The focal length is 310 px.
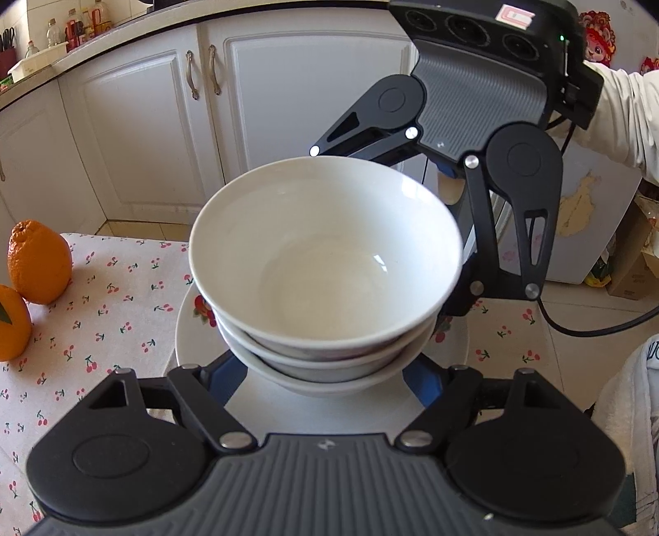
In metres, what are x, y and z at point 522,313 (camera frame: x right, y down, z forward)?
(0.172, 0.032, 0.230)

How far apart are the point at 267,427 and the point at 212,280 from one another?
103 mm

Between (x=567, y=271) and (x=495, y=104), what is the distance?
1.161m

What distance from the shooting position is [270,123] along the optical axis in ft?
2.358

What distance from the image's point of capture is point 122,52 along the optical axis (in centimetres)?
54.1

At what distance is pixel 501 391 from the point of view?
3.54 inches

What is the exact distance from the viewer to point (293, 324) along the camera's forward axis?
0.134 metres

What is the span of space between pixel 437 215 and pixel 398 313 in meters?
0.046

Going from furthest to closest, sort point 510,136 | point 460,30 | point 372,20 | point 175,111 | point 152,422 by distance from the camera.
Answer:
point 175,111, point 372,20, point 510,136, point 460,30, point 152,422

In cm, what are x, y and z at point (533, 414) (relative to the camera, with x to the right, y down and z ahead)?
(5.3, 3.5, 6.0)

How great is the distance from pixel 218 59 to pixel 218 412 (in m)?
0.808

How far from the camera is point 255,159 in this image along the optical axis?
80.8cm

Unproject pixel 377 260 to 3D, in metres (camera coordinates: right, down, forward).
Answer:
(0.025, -0.008, 0.152)

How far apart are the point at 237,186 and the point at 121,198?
45.22 inches

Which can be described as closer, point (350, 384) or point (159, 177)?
point (350, 384)

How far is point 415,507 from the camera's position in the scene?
4.0cm

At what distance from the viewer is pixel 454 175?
149 mm

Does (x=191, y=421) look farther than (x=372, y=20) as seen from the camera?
No

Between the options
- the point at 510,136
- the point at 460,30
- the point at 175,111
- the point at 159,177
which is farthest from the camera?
the point at 159,177

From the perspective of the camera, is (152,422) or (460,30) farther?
(460,30)

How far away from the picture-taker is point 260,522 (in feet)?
0.123

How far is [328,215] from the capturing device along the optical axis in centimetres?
15.5

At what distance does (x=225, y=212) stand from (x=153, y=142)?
90.2 centimetres
